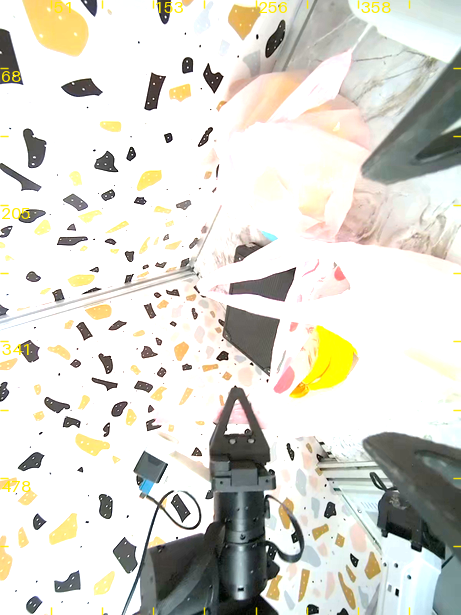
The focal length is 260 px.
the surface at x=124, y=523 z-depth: 0.560 metres
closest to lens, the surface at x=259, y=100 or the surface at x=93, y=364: the surface at x=259, y=100
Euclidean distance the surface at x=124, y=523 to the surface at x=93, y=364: 0.366 metres
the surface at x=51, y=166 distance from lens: 0.428 metres
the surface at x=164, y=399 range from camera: 0.712 metres
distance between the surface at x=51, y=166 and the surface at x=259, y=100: 0.331 metres
